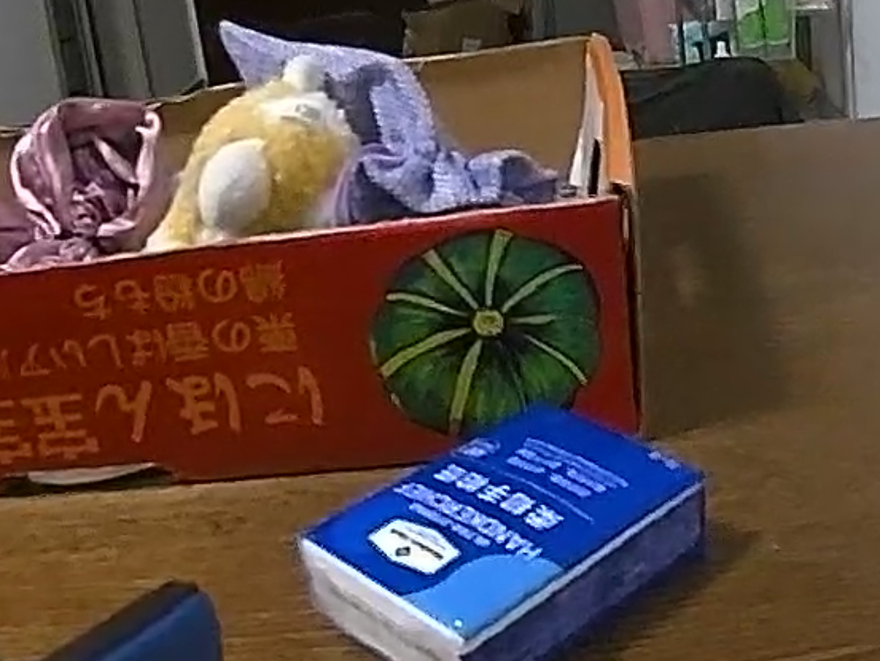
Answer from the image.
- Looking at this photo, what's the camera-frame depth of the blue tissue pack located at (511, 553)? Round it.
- 23 cm
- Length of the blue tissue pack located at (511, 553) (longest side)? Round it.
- 7 cm
